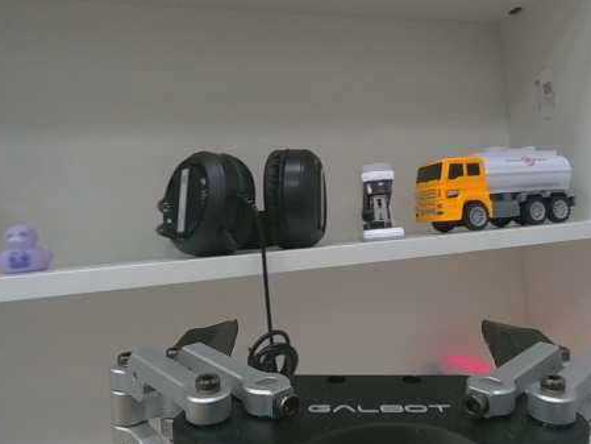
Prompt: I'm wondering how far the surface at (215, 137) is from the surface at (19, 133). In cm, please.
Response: 22.4 cm

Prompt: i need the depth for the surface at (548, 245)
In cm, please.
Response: 72.8 cm

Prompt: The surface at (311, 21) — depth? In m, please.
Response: 0.721 m

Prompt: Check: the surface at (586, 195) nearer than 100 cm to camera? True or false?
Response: true

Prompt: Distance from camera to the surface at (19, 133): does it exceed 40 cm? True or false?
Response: true

